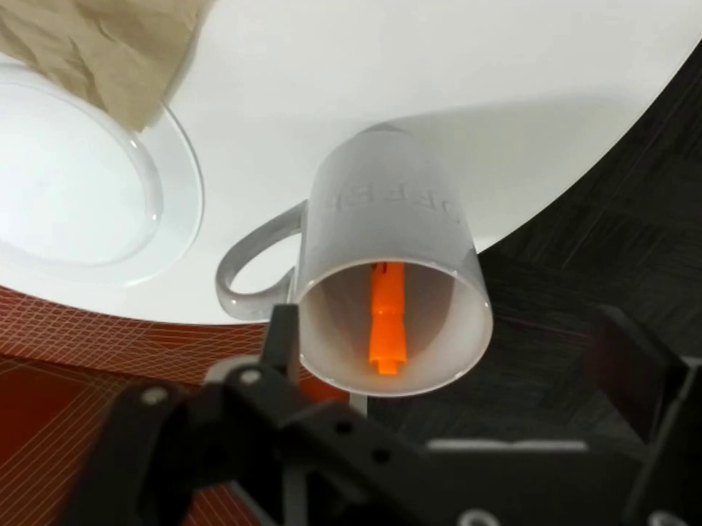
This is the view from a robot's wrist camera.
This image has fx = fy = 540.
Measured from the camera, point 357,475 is 81 millimetres away.
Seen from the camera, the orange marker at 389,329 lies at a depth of 269 millimetres.
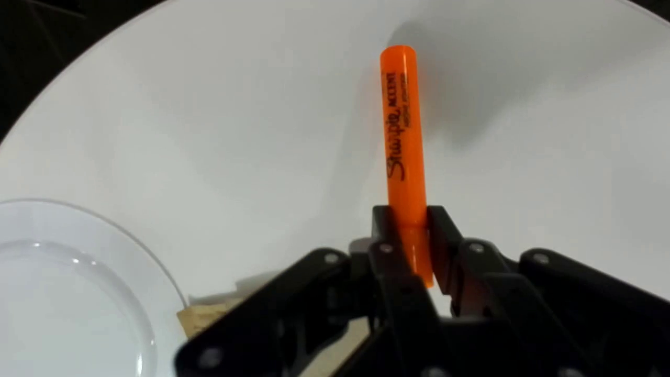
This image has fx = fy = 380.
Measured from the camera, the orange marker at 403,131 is 169 millimetres away.
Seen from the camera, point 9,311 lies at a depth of 242 millimetres.
